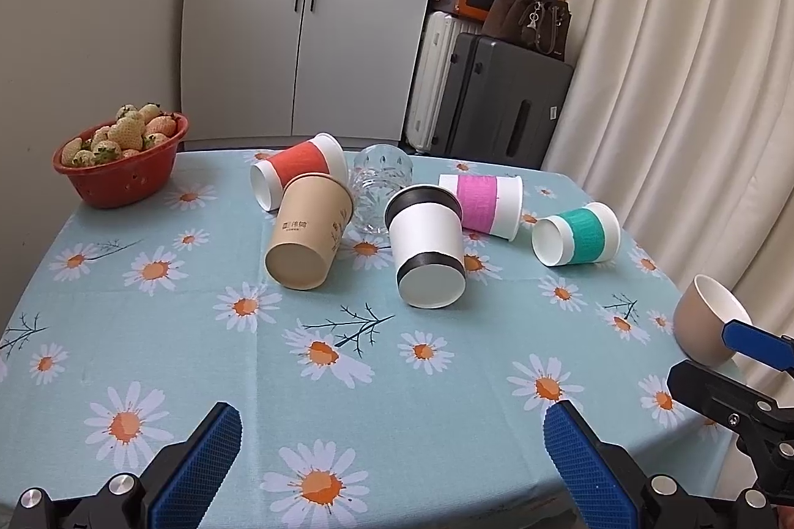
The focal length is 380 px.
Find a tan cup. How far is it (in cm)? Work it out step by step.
Location: (317, 205)
Edge pixels: (276, 221), (340, 240)
Apparent size = sqrt((340 - 276)^2 + (240 - 221)^2) = 67 px
True size ≈ 5.5 cm
Distance from the camera = focal length * true size / apparent size = 380 * 5.5 / 67 = 31.2 cm
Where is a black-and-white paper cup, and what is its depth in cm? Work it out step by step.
Location: (422, 218)
Edge pixels: (391, 248), (463, 244)
Apparent size = sqrt((463 - 391)^2 + (248 - 244)^2) = 72 px
True size ≈ 5.9 cm
Distance from the camera = focal length * true size / apparent size = 380 * 5.9 / 72 = 31.1 cm
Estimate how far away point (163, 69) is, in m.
1.043
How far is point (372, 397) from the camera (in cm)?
24.8
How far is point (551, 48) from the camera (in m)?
1.007
